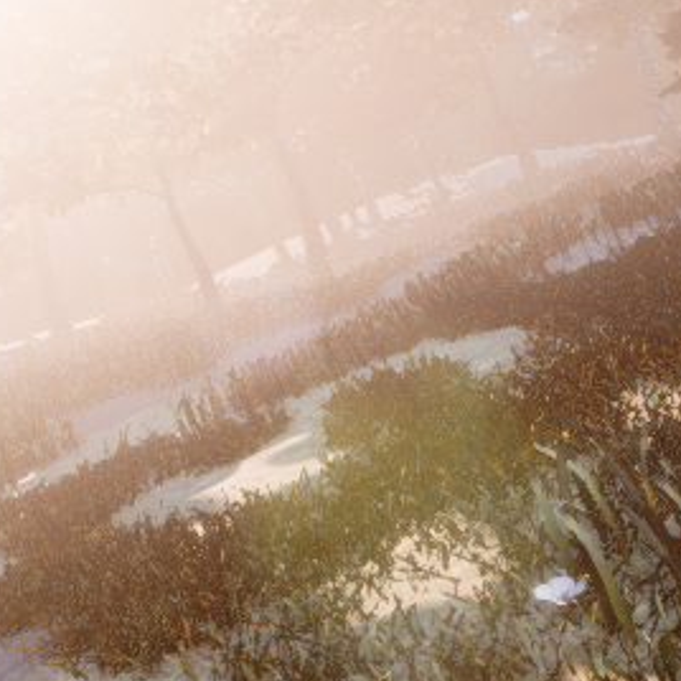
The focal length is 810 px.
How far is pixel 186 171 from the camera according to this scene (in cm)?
5071

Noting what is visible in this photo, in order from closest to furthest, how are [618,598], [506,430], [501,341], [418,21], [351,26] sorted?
[618,598] → [506,430] → [501,341] → [351,26] → [418,21]

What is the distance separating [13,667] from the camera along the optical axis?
8.85m

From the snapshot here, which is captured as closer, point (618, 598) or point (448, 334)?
point (618, 598)

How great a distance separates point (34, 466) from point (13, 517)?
27.3 ft

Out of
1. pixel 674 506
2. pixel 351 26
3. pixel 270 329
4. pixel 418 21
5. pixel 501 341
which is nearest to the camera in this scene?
pixel 674 506

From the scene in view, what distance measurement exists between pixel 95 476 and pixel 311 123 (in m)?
58.4

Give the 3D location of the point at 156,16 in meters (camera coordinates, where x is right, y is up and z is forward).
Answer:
(-9.77, 17.37, 40.51)

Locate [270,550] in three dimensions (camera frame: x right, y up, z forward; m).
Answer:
(-0.80, -2.07, 8.72)

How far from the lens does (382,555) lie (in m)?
7.68

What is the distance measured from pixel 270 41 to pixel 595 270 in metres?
27.2

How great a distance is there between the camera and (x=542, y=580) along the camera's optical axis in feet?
20.8

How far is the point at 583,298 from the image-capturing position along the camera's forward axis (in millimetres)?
16368

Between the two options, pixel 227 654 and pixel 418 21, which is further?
pixel 418 21

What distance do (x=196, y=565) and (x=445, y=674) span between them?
13.5ft

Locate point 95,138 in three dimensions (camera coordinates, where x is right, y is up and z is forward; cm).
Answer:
(-1183, 978, 3691)

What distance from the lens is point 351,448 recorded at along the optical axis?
11.9m

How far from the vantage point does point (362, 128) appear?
2712 inches

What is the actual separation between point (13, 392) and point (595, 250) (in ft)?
78.9

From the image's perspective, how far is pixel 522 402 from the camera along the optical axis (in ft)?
34.2

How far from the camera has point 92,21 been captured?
39808 millimetres

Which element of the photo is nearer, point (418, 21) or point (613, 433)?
point (613, 433)

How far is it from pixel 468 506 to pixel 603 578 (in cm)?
307
